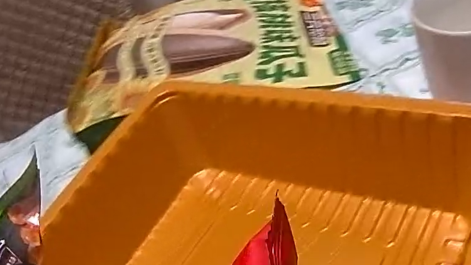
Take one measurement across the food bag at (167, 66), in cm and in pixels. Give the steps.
Real span ≈ 25.6 cm
Opposite edges: (73, 92), (333, 23)
Span in the image = √((333 - 73)² + (92 - 23)²) = 269 px
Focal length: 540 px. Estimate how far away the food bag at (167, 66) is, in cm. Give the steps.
Distance = focal length · real span / span in the image = 540 · 25.6 / 269 = 51.4 cm
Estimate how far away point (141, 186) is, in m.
0.382
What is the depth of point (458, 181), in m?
0.290
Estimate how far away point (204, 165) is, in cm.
41.2
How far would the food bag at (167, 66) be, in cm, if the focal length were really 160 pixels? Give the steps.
Distance = focal length · real span / span in the image = 160 · 25.6 / 269 = 15.2 cm
